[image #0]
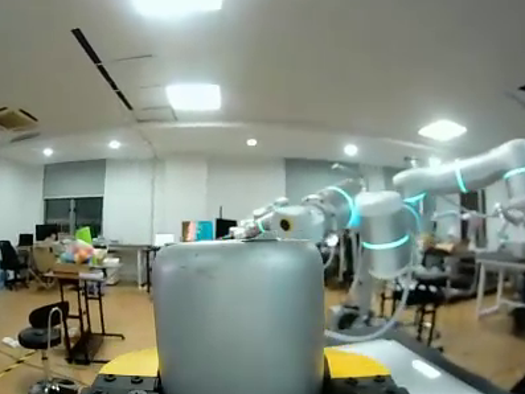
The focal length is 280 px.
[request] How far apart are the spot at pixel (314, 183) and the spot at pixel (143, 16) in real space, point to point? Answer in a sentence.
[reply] The vector from the spot at pixel (314, 183) to the spot at pixel (143, 16) has a length of 4.48 meters.
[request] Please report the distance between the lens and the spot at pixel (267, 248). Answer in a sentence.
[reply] The spot at pixel (267, 248) sits 0.07 meters from the camera.
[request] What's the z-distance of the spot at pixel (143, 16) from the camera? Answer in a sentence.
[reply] The depth of the spot at pixel (143, 16) is 1.67 meters.
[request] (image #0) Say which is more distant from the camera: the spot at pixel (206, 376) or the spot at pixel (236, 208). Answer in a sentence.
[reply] Between the spot at pixel (206, 376) and the spot at pixel (236, 208), the one lying at greater depth is the spot at pixel (236, 208).
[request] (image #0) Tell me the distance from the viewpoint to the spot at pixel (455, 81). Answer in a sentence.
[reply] Looking through the camera, the spot at pixel (455, 81) is about 2.37 meters away.
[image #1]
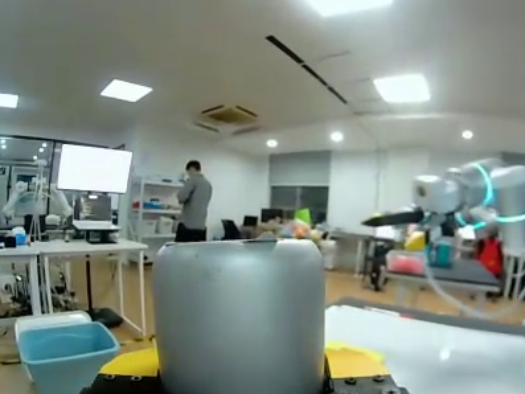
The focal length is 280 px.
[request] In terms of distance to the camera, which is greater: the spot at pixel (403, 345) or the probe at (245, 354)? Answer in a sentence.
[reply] Of the spot at pixel (403, 345) and the probe at (245, 354), the one sitting further away is the spot at pixel (403, 345).
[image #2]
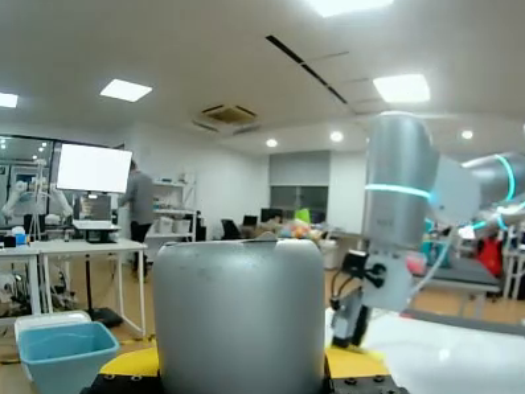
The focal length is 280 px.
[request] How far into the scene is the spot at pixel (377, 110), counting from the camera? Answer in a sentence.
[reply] The spot at pixel (377, 110) has a depth from the camera of 3.70 meters.
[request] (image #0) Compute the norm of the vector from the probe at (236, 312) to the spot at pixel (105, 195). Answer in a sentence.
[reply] In the real scene, the probe at (236, 312) and the spot at pixel (105, 195) are separated by 5.67 meters, point to point.
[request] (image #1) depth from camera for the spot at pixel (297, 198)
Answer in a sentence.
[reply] The spot at pixel (297, 198) appears at a camera distance of 6.10 meters.
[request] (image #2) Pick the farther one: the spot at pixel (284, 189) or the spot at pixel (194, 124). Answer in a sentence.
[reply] Of the spot at pixel (284, 189) and the spot at pixel (194, 124), the one with the larger depth is the spot at pixel (284, 189).
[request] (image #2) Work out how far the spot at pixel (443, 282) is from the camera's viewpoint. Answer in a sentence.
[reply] The distance between the camera and the spot at pixel (443, 282) comes out to 1.21 meters.
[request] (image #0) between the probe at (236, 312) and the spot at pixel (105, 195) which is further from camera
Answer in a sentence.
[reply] Comparing the spot at pixel (105, 195) and the probe at (236, 312), the more distant object is the spot at pixel (105, 195).
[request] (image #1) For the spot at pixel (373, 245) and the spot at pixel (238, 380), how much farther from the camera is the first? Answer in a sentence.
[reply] The spot at pixel (373, 245) sits deeper in the scene than the spot at pixel (238, 380), by 4.75 meters.
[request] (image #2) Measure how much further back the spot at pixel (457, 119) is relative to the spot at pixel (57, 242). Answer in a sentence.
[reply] Subtracting the depth of the spot at pixel (57, 242) from that of the spot at pixel (457, 119) gives 1.55 meters.
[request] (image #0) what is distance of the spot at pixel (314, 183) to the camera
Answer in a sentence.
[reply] From where the picture was taken, the spot at pixel (314, 183) is about 5.57 meters away.
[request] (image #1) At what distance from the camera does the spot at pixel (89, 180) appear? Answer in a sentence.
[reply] The photo places the spot at pixel (89, 180) at a depth of 1.91 meters.
